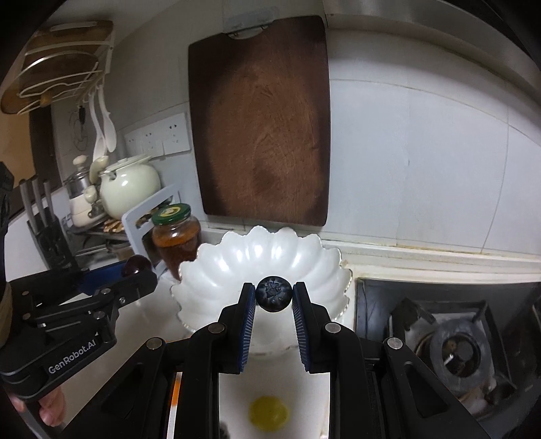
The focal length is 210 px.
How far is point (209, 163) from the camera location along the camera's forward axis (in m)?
0.386

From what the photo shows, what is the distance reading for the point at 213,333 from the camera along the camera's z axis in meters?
0.072

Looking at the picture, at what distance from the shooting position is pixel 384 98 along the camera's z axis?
256 mm

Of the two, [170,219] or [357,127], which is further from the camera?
[170,219]

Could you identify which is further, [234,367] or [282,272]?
[282,272]

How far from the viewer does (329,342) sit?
0.070 meters

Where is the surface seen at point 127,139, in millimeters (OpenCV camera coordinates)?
(-416, -265, 442)

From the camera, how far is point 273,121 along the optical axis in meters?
0.311

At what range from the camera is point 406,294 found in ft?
1.039

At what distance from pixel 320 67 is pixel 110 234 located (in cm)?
50.8

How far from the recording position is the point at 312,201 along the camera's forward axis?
35.8 centimetres

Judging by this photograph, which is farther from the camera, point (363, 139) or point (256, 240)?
point (256, 240)

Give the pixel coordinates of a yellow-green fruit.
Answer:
(268, 412)

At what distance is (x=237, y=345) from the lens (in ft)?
0.231

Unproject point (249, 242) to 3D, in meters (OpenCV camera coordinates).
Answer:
(-0.049, 0.021, 0.427)

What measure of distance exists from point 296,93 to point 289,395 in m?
0.431

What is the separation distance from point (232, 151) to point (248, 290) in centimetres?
31.4

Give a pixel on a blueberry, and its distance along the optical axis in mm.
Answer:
[274,293], 117 mm

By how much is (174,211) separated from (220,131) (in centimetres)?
17.3

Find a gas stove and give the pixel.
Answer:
(453, 341)
